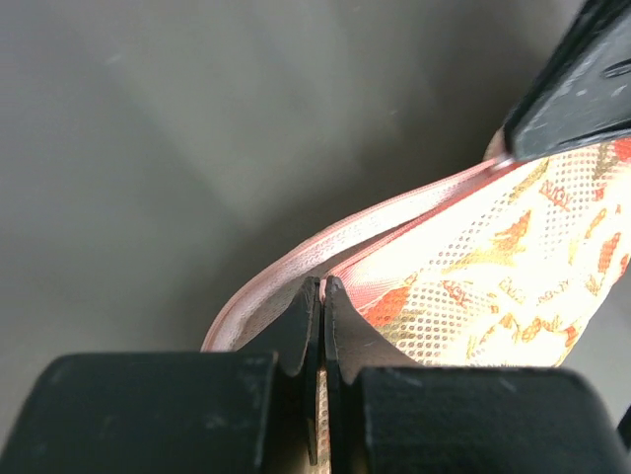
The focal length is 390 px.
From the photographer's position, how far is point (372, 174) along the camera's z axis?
0.189m

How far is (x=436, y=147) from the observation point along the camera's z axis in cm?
20.6

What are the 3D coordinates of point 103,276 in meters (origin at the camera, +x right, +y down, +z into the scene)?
(-0.080, 0.014, 0.140)

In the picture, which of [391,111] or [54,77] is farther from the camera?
[391,111]

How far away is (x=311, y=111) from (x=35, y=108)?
0.101 m

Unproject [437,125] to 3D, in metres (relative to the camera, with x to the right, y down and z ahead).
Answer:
(0.062, -0.060, 0.205)

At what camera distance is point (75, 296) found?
0.449ft

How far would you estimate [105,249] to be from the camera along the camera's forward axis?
14.0 centimetres

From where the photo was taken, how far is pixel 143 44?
0.452 ft

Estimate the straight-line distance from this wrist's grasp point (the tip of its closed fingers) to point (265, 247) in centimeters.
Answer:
3.5

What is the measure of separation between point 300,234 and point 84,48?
4.15 inches

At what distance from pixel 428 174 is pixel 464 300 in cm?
7.1

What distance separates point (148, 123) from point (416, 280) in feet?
0.402

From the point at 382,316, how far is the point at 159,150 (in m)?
0.109

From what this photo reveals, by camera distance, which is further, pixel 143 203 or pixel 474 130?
pixel 474 130

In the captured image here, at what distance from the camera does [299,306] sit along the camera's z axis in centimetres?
11.1

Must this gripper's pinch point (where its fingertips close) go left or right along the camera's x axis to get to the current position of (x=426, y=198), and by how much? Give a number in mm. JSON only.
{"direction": "right", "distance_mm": 40}

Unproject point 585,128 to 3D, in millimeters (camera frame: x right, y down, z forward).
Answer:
(95, -39, 136)

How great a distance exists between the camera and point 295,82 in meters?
0.166

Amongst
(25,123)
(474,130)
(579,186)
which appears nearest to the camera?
(25,123)

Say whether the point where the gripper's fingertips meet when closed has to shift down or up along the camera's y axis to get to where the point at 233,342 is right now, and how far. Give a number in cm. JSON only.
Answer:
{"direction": "down", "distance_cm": 2.2}

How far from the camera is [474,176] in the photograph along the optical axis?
0.153 meters

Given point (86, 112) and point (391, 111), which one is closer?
point (86, 112)

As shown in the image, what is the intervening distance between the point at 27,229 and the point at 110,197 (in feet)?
0.091

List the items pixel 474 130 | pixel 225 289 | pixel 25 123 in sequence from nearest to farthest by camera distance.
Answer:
pixel 25 123
pixel 225 289
pixel 474 130

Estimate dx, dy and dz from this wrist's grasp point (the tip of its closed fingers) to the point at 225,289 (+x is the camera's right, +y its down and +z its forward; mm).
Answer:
(-41, 3, 13)

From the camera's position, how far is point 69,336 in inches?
5.42
